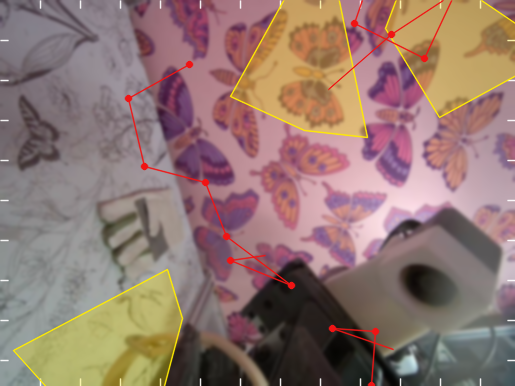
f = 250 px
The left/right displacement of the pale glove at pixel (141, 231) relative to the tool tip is 20.5 cm to the left.
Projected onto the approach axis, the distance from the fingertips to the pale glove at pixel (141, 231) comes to 33.7 cm.
